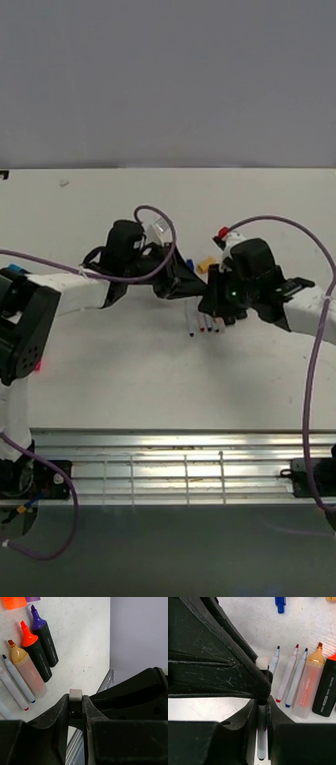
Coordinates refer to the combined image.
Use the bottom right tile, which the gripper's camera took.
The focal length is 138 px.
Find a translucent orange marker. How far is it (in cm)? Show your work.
Position in the image: (309, 684)
Edge pixels: (298, 717), (321, 642)
Span in the image = √((321 − 298)² + (717 − 642)²) = 78 px
Real span ≈ 10.3 cm
Depth = focal length × real span ÷ span in the image = 138 × 10.3 ÷ 78 = 18.2 cm
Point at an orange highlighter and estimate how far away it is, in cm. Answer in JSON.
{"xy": [331, 682], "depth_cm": 16.7}
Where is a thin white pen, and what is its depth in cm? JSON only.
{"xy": [261, 736], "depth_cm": 12.5}
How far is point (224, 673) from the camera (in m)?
0.09
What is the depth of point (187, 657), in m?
0.09
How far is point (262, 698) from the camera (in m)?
0.10
